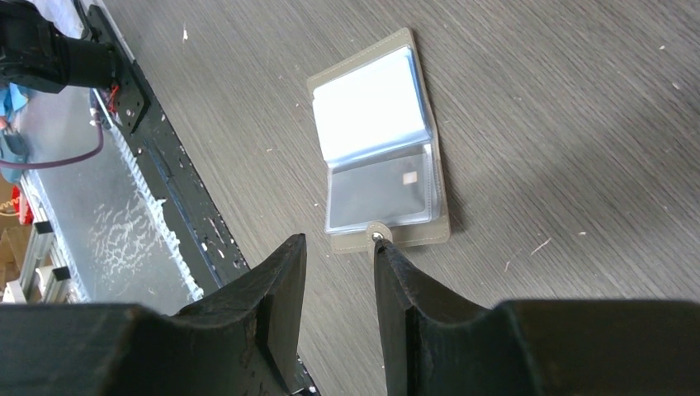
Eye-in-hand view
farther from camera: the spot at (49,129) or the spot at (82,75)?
The spot at (49,129).

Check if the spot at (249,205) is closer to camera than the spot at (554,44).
No.

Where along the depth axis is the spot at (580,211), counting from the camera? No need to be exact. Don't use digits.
Twenty-two centimetres.

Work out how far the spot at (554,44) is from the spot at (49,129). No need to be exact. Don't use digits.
Eighty-seven centimetres.

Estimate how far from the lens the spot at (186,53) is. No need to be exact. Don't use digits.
Forty-two centimetres.

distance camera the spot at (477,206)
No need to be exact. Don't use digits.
Twenty-five centimetres.

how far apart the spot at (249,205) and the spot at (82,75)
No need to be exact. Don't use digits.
Thirty-one centimetres.

